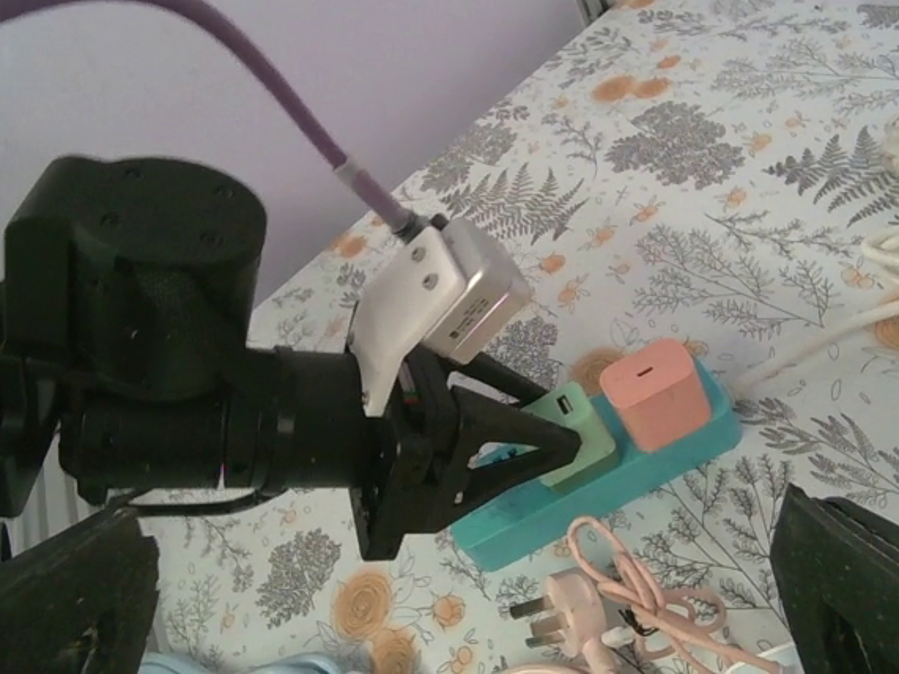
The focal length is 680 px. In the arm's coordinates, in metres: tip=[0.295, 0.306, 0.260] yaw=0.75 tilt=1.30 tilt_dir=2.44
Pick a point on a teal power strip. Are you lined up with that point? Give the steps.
Teal power strip: pixel (518, 523)
Where the gripper would land, going straight down: below the image
Gap right in the image: about -0.073 m
Gap up in the image: about 0.131 m
Image right, in the arm's axes = (cos(yaw), sin(yaw)) = (cos(0.75), sin(0.75)) = (0.732, 0.682)
Image up, in the arm's axes = (-sin(yaw), cos(yaw)) = (-0.682, 0.732)
Move = gap right * image right + gap up * image up = -0.073 * (0.732, 0.682) + 0.131 * (-0.682, 0.732) = (-0.143, 0.046) m
Goal = tip + move = (0.295, 0.306) + (-0.143, 0.046) = (0.152, 0.352) m
Length of the move = sqrt((-0.143)^2 + 0.046^2) = 0.150 m
Lined up (within 0.02 m)? 0.150 >= 0.02, so no
